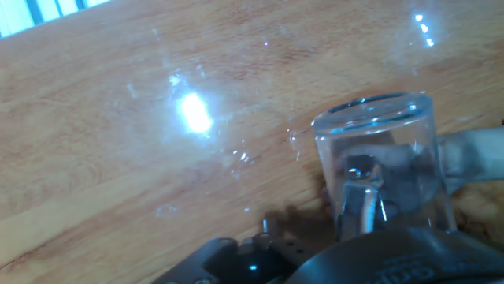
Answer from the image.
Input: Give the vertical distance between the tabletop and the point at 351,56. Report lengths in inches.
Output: 0.0 inches
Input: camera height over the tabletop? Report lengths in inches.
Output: 13.9 inches
